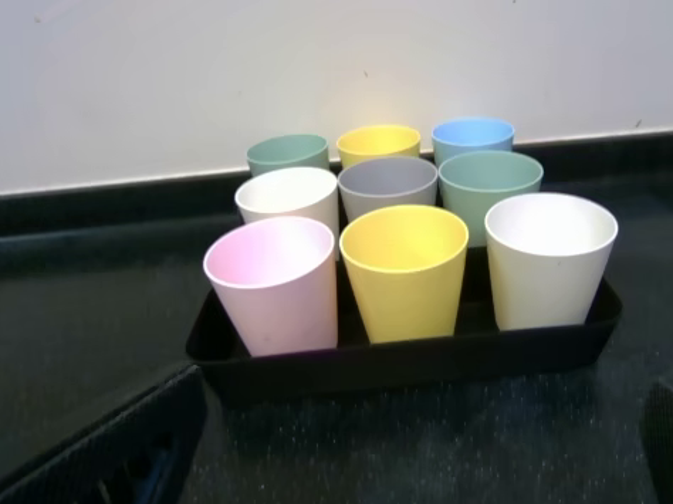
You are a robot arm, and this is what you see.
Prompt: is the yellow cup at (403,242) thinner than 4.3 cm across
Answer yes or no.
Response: no

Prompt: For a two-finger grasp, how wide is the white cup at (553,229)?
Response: around 6.5 cm

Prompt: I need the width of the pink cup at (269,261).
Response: around 6.4 cm

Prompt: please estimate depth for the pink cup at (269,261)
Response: around 28.6 cm

